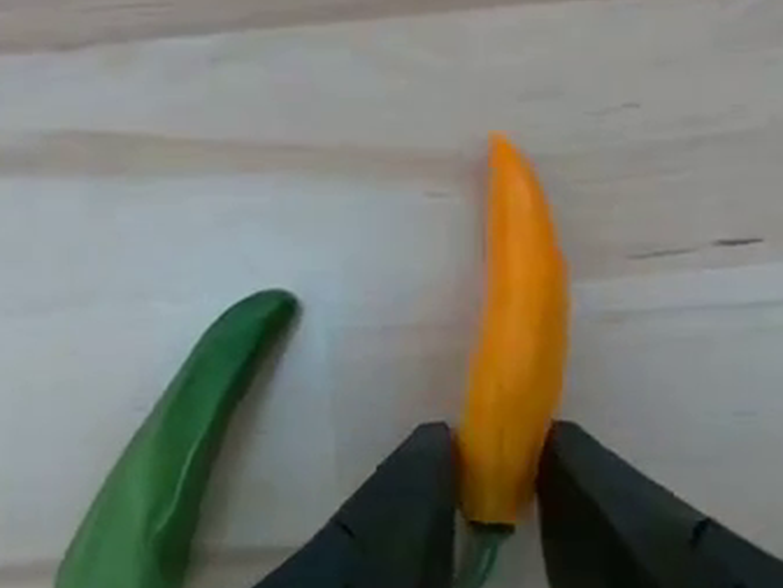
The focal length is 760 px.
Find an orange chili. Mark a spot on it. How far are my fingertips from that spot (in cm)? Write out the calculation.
Where the fingertips would meet: at (499, 458), depth ≈ 10.9 cm
Orange chili: at (512, 326), depth ≈ 10.1 cm
Forward = object depth - fingertip depth = 10.1 - 10.9 = -0.8 cm
Right of the fingertips ≈ 0.1 cm
Down from the fingertips ≈ -1.9 cm
Distance = √(forward² + right² + down²) = √((-0.8)² + 0.1² + (-1.9)²) = 2.1 cm
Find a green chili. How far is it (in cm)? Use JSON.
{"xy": [170, 459], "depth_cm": 10.1}
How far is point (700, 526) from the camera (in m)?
0.073
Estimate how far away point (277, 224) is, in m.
0.115
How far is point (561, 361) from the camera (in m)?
0.104
